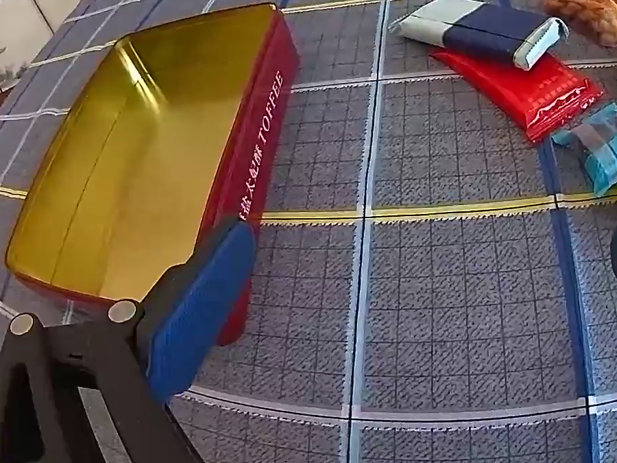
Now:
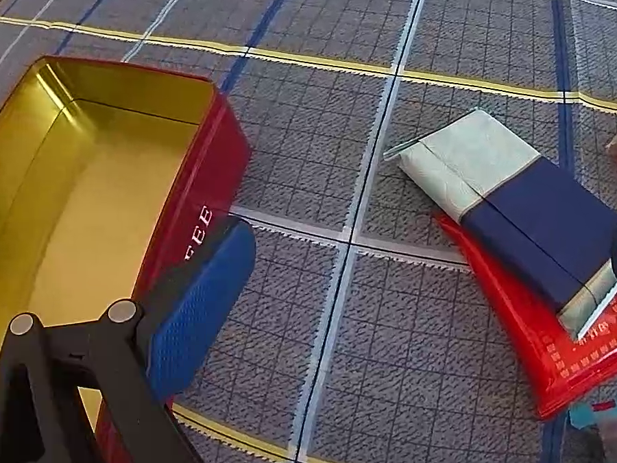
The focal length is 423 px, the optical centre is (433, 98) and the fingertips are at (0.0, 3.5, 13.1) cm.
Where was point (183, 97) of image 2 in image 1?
[248, 29]
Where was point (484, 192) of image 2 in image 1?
[453, 22]
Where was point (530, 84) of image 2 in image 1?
out of view
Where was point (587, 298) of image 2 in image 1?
[528, 45]
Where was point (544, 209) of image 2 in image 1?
[492, 20]
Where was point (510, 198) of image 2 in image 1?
[470, 20]
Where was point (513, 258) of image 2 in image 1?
[478, 44]
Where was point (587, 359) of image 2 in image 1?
[549, 94]
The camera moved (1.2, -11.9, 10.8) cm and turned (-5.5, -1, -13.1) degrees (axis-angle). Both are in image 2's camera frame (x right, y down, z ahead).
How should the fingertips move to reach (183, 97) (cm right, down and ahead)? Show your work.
Same point in image 1: (248, 29)
Lens distortion: too large to triangulate
Estimated depth: about 20.4 cm
Right of the camera: about -13.8 cm
Down from the camera: about 0.0 cm
Offset = (right, down, depth) - fingertips = (-13.8, 0.0, 20.4) - (0.0, 3.5, 13.1) = (-13.8, -3.5, 7.3) cm
Between the fingers? no
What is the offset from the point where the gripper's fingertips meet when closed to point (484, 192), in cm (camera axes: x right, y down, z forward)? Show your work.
Same point in image 1: (453, 22)
Lens distortion: small
With the camera's turn undone = (453, 22) rotated by (5.5, 1, 13.1) degrees = (483, -13)
Disparity in y = -13 - 192 = -205 px
Pixels from centre = -13 - 98 = -111 px
Depth = (focal length * move down - pixels from centre * move ahead) / disparity = (423 * (-11.9) - (-111) * 10.8) / (-205) = (-5033.7 - (-1198.8)) / (-205) = -3834.9 / (-205) = 18.7 cm
Right of the camera: about 2.3 cm
Down from the camera: about 4.3 cm
Offset = (right, down, depth) - fingertips = (2.3, 4.3, 18.7) - (0.0, 3.5, 13.1) = (2.3, 0.8, 5.6) cm
Between the fingers? no
